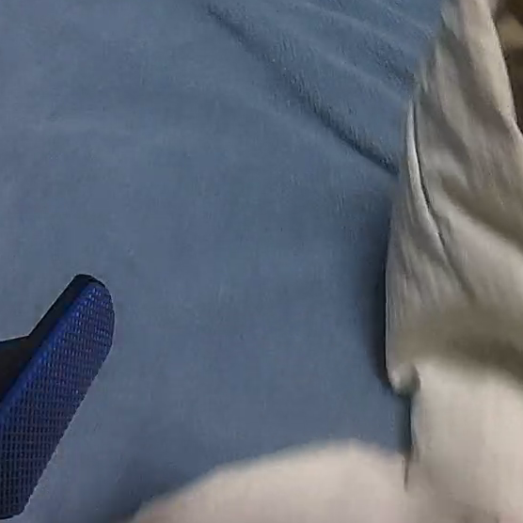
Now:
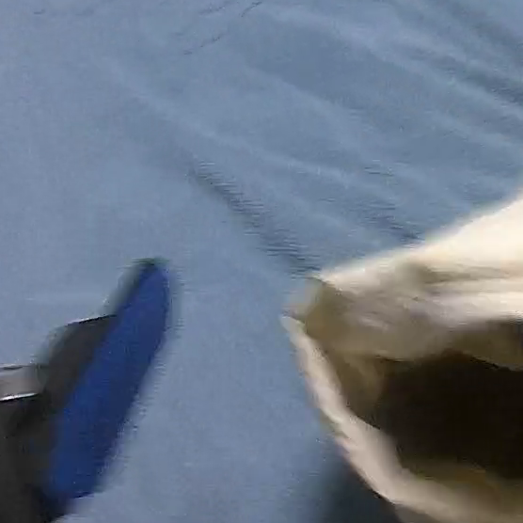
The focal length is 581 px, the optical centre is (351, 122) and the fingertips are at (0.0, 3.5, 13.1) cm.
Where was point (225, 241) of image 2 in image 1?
[232, 76]
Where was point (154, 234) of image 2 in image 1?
[161, 69]
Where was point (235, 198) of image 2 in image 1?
[247, 34]
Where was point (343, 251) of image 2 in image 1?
[352, 95]
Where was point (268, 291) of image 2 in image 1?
[273, 127]
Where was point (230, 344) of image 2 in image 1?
[230, 179]
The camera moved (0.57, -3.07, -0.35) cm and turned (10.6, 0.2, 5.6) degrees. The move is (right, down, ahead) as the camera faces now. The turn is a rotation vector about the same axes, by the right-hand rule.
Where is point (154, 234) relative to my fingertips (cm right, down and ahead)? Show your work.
Match in image 1: (161, 69)
Lens distortion: too large to triangulate
Depth by eye ≈ 35.7 cm
Right of the camera ≈ -12.8 cm
Down from the camera ≈ 7.3 cm
From the fingertips = (right, down, depth) - fingertips = (-12.8, 7.3, 35.7) - (0.0, 3.5, 13.1) = (-12.8, 3.8, 22.6) cm
If I closed now, would that point be between the fingertips? no
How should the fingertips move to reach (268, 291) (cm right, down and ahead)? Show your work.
Match in image 1: (273, 127)
Lens distortion: too large to triangulate
Depth by eye ≈ 32.3 cm
Right of the camera ≈ -4.8 cm
Down from the camera ≈ 9.7 cm
From the fingertips = (right, down, depth) - fingertips = (-4.8, 9.7, 32.3) - (0.0, 3.5, 13.1) = (-4.8, 6.2, 19.2) cm
If I closed now, would that point be between the fingertips? no
